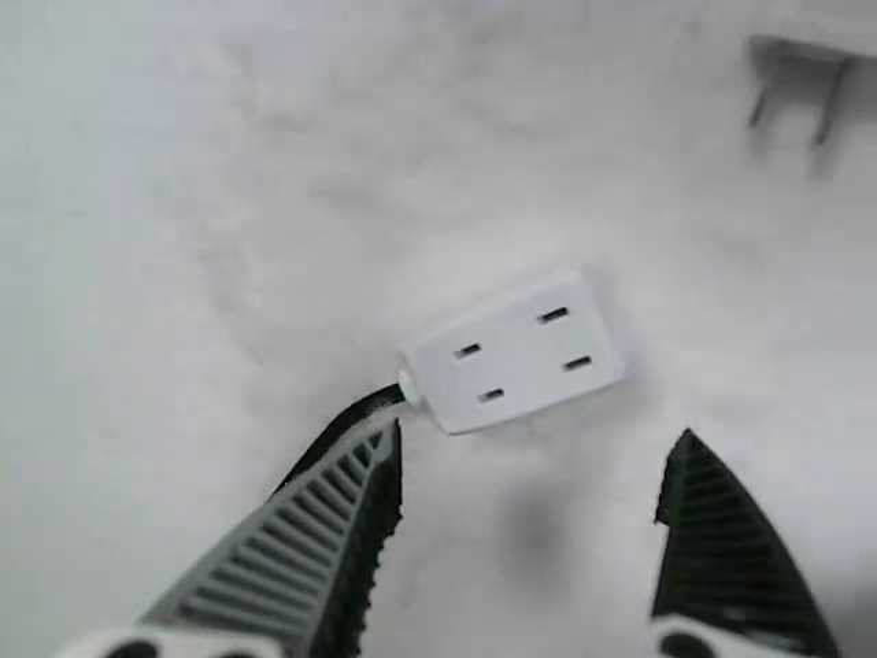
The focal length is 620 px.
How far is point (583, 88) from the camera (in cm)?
13.5
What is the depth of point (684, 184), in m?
0.134
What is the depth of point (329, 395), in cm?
18.8
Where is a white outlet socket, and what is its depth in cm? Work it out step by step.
Pixel: (514, 354)
Endpoints: (488, 303), (526, 413)
Apparent span = sqrt((526 - 488)^2 + (413 - 303)^2) = 116 px
True span ≈ 2.7 cm
Distance = focal length * true span / apparent span = 620 * 2.7 / 116 = 14.4 cm
